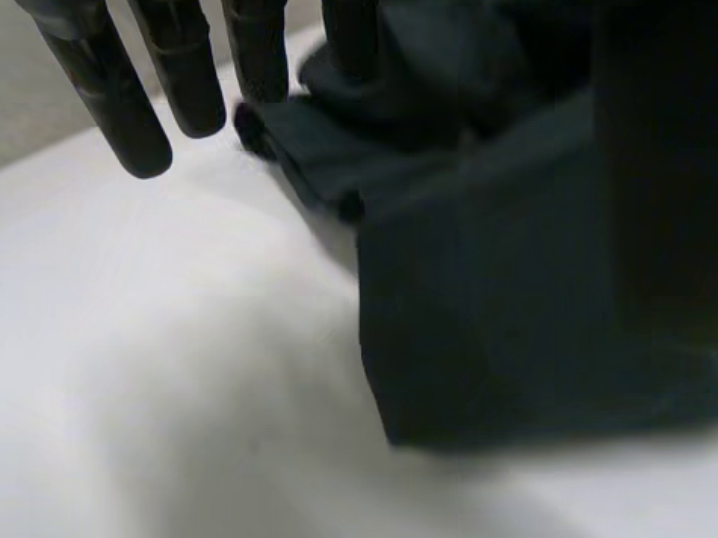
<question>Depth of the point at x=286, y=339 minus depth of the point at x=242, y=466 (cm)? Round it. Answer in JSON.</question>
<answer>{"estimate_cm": 6}</answer>
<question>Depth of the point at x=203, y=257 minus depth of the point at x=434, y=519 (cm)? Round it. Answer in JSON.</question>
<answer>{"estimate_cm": 17}</answer>
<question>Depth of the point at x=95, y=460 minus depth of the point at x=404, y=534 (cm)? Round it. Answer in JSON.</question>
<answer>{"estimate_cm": 5}</answer>
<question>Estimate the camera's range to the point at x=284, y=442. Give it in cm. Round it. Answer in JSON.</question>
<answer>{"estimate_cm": 28}</answer>
